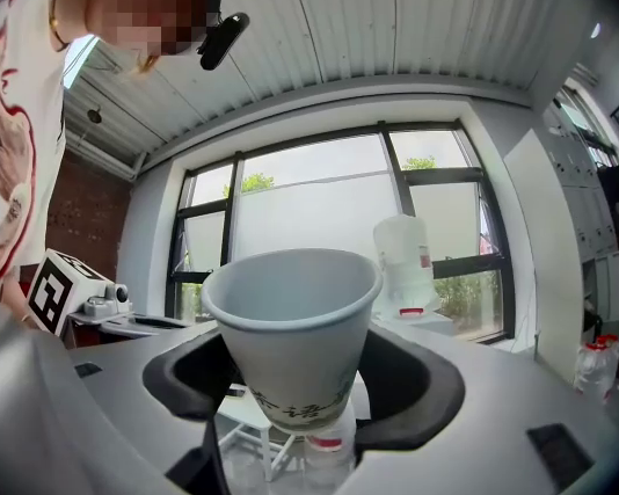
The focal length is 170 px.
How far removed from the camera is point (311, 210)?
1658 mm

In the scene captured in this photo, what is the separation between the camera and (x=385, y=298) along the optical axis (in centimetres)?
80.3

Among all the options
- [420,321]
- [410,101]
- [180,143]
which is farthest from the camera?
[180,143]

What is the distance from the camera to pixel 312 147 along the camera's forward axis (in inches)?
70.75

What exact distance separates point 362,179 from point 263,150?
4.049ft

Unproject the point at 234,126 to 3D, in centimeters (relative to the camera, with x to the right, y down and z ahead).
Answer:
(-85.0, -137.6, 164.0)

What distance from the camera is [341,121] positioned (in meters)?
1.59

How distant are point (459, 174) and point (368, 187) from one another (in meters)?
0.95

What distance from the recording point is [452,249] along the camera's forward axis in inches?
52.42

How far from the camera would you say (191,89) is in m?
1.20

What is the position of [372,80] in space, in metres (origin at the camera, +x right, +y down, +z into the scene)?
(0.652, -1.629, 1.254)

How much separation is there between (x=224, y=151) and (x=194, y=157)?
0.47 m

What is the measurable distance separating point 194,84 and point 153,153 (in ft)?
4.87

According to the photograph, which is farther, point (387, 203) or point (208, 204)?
point (208, 204)

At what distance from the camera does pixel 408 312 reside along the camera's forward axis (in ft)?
2.34

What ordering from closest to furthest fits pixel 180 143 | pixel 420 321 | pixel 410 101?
pixel 420 321, pixel 410 101, pixel 180 143

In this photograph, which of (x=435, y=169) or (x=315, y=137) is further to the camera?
(x=315, y=137)

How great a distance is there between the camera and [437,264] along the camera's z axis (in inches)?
51.16

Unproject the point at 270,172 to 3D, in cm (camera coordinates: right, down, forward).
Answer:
(-43.9, -85.7, 185.4)

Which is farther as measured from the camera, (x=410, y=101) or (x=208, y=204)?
(x=208, y=204)

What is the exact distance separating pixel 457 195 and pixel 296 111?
5.950 feet

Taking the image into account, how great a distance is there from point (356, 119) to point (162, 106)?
225.0 centimetres

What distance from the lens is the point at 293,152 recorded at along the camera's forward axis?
72.46 inches
